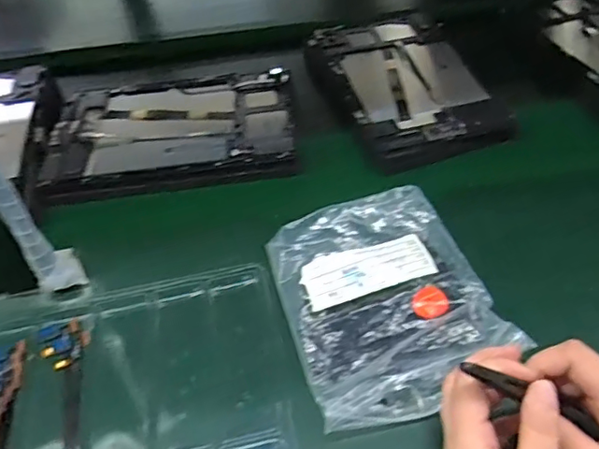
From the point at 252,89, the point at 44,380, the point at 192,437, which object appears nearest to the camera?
the point at 192,437

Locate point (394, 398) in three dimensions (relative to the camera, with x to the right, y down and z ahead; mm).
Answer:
(64, 116, 359)

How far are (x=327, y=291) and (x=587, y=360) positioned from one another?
18.4cm

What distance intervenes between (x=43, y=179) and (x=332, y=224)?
278 millimetres

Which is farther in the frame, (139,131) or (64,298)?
(139,131)

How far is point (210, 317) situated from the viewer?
16.50 inches

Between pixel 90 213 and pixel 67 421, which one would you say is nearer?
pixel 67 421

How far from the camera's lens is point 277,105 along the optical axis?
55.5 centimetres

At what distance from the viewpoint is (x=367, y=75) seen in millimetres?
577

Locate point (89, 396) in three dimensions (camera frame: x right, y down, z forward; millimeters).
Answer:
(-141, 116, 386)

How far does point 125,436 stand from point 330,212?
0.211 meters

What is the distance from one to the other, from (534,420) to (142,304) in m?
0.294

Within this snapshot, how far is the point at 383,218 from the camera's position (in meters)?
0.426

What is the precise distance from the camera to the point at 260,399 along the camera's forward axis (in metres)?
0.372

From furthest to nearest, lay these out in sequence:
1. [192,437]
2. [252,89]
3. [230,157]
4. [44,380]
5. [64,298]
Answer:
[252,89] > [230,157] > [64,298] > [44,380] > [192,437]

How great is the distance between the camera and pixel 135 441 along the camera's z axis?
0.359m

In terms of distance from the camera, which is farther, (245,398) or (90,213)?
(90,213)

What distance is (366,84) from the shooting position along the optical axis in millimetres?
563

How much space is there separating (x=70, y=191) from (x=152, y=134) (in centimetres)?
9.1

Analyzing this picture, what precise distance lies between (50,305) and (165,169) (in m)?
0.155

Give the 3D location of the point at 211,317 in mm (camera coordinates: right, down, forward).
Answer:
(-66, 70, 419)

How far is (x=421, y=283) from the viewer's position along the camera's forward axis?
1.311 feet

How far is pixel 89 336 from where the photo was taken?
1.374 feet
